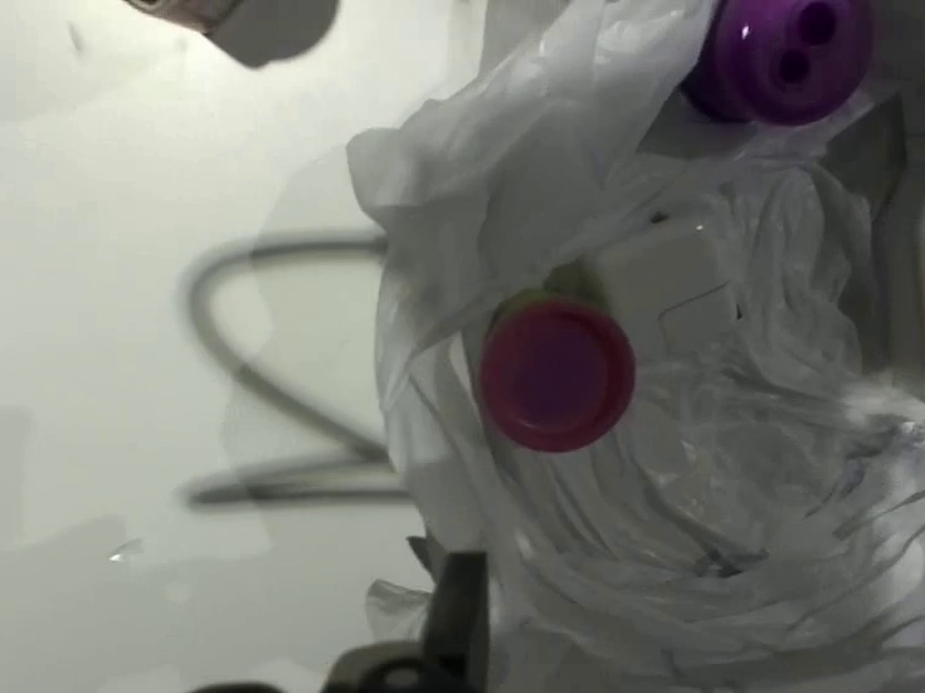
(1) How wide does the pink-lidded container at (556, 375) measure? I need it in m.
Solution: 0.051 metres.
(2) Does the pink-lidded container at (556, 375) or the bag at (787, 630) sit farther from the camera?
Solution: The bag.
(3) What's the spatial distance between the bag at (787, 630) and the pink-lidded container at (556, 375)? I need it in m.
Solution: 0.154 metres.
